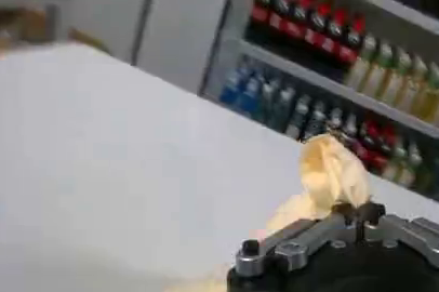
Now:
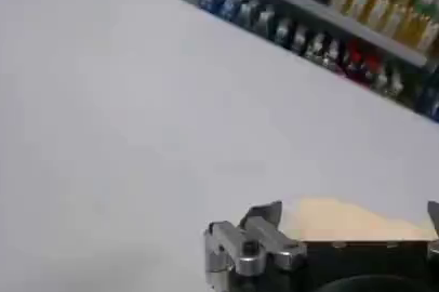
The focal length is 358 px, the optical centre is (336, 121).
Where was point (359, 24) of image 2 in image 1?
[375, 100]
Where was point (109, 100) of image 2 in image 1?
[145, 213]
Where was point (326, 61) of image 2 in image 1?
[343, 135]
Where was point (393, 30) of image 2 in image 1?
[408, 105]
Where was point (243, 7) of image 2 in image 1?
[265, 87]
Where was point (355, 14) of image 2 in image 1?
[371, 91]
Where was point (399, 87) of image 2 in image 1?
[417, 159]
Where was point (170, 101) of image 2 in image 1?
[198, 209]
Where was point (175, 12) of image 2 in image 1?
[205, 113]
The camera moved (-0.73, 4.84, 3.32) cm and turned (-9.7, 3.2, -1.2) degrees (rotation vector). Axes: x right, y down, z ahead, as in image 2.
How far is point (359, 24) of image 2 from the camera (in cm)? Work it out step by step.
Same point in image 1: (375, 100)
Lens distortion: small
With the camera's turn undone = (375, 100) rotated by (9.7, -3.2, 1.2) degrees = (357, 39)
Parallax in y = 39 − 24 = 15 px
Pixels from centre = 39 − 121 = -82 px
Depth = (focal length × move down − pixels from centre × move ahead) / parallax = (358 × 4.84 − (-82) × 3.32) / 15 = (1732.72 − (-272.24)) / 15 = 2004.96 / 15 = 133.7 cm
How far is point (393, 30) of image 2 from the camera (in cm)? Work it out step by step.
Same point in image 1: (408, 105)
Lens distortion: small
With the camera's turn undone = (408, 105) rotated by (9.7, -3.2, 1.2) degrees = (390, 45)
Parallax in y = 45 − 30 = 15 px
Pixels from centre = 45 − 121 = -76 px
Depth = (focal length × move down − pixels from centre × move ahead) / parallax = (358 × 4.84 − (-76) × 3.32) / 15 = (1732.72 − (-252.32)) / 15 = 1985.04 / 15 = 132.3 cm
